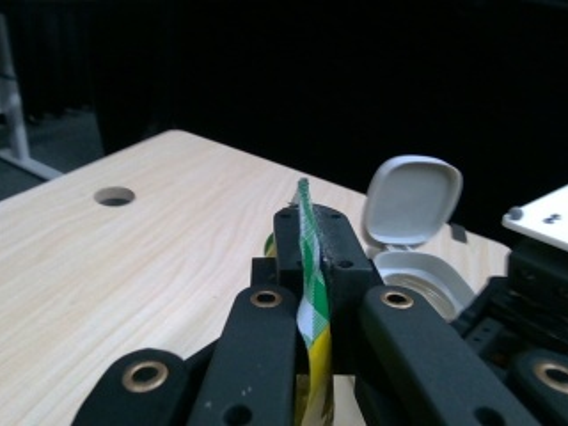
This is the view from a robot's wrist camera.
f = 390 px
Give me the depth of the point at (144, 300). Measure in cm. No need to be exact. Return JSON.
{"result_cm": 36}
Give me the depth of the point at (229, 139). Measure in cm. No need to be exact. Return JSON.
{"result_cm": 162}
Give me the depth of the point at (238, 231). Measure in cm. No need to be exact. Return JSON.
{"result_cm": 48}
